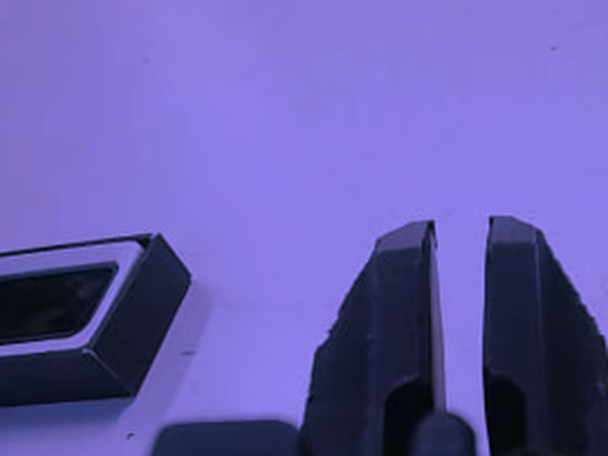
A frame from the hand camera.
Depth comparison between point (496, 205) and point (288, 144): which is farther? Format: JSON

{"answer": "point (288, 144)"}

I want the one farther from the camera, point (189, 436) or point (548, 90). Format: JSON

{"answer": "point (548, 90)"}

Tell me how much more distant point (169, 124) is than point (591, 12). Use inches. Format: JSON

{"answer_in": 2.3}

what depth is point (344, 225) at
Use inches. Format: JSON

{"answer_in": 9.3}

